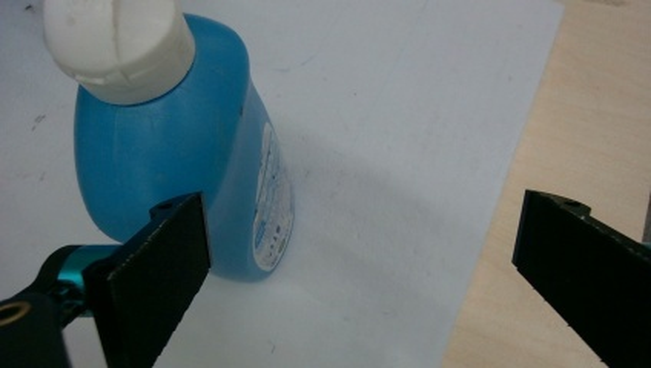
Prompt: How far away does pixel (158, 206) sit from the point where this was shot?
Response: 9.3cm

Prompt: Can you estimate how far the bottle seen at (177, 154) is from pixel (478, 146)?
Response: 24.9cm

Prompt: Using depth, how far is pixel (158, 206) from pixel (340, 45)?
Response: 27.2cm

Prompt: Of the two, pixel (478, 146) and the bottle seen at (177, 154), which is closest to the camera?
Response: The bottle seen at (177, 154)

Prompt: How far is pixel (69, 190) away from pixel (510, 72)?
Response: 39.4cm

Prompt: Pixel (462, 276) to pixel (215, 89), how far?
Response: 21.5cm

